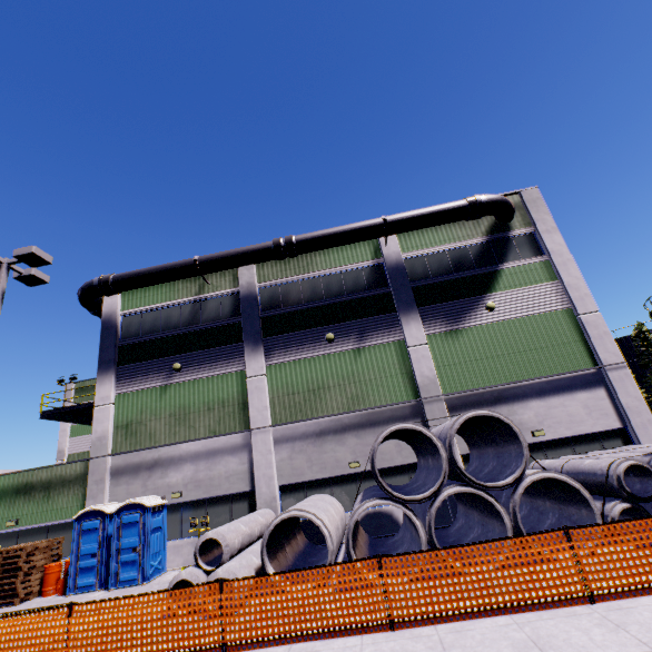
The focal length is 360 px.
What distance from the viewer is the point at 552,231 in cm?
1844

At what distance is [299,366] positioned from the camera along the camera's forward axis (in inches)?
695

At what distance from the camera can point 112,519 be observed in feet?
46.2

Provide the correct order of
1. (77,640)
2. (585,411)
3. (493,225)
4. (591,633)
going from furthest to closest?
1. (493,225)
2. (585,411)
3. (77,640)
4. (591,633)

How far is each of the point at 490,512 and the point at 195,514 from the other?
40.7ft

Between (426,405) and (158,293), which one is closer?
(426,405)

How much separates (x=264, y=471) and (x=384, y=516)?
5470mm

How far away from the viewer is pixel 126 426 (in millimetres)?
17571

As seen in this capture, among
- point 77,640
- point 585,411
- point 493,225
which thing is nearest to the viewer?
point 77,640

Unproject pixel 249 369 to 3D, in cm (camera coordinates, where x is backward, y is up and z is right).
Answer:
(-1766, -218, -379)

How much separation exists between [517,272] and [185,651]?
1896cm

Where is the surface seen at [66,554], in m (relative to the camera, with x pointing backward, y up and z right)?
(-15.93, -10.28, -11.68)

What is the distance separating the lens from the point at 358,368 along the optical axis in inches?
680

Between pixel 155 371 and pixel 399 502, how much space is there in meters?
14.3

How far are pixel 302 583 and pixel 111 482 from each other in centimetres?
1423

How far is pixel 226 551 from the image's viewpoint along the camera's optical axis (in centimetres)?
996

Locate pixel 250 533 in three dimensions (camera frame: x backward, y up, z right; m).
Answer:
(-11.86, -6.88, -2.49)

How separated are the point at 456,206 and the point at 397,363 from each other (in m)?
8.40

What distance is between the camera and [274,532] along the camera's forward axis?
1062 centimetres

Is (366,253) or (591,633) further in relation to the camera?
(366,253)

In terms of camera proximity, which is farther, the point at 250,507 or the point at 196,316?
the point at 196,316

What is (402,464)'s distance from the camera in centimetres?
1564

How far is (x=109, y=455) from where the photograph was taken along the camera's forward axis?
16.9 metres
